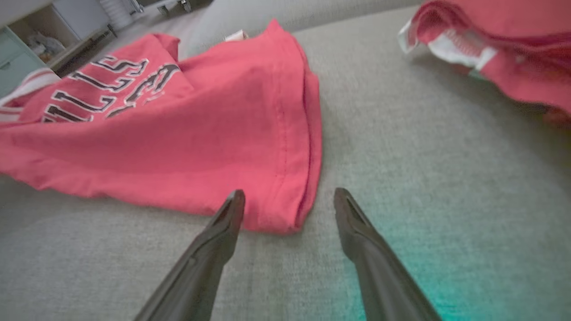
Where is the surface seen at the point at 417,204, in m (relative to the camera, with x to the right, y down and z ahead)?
(0.060, 0.012, 0.099)

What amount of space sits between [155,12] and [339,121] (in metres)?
3.44

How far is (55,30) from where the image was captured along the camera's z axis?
71.31 inches

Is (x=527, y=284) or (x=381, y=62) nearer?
(x=527, y=284)

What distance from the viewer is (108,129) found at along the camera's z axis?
0.443 ft

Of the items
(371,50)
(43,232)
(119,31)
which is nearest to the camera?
(43,232)

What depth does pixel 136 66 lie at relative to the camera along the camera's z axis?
0.876 ft

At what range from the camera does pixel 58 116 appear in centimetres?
21.9

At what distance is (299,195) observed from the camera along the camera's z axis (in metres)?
0.11

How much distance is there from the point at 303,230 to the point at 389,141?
6.9cm

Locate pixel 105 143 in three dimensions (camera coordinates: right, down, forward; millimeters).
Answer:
(-117, -23, 140)

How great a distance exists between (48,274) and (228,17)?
0.52 m

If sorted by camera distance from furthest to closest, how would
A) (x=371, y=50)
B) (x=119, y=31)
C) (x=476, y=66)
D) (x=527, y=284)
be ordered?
(x=119, y=31) > (x=371, y=50) > (x=476, y=66) > (x=527, y=284)

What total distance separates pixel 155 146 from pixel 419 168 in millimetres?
151

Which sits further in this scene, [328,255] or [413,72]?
[413,72]

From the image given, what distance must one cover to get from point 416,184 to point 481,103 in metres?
0.07

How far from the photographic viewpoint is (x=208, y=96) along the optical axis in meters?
0.12

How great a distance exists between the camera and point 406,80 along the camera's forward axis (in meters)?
0.15

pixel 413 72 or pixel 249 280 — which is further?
pixel 413 72

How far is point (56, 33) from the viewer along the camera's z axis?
1.83 meters

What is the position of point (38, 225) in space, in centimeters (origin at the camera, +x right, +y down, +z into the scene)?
(-18.0, 3.4, 15.1)

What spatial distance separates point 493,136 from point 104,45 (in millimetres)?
3225

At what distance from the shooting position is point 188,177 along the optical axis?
0.13m
